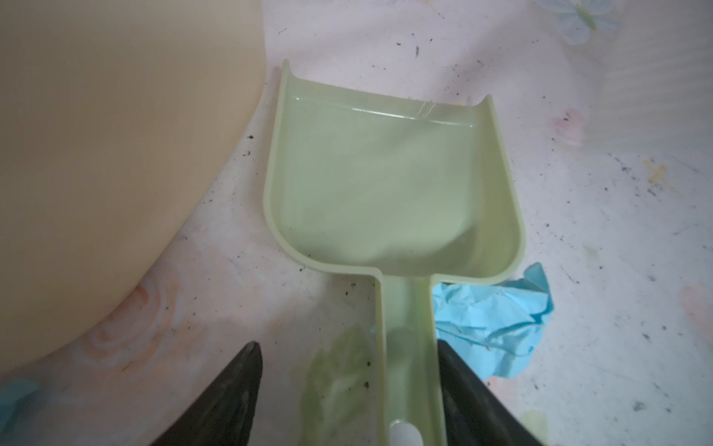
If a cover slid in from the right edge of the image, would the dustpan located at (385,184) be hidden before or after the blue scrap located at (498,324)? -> after
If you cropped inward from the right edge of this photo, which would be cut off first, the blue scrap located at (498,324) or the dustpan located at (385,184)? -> the blue scrap
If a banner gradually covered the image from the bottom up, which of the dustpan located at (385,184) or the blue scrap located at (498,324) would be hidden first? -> the blue scrap
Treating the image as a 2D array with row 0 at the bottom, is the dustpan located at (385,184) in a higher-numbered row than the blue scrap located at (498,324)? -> yes
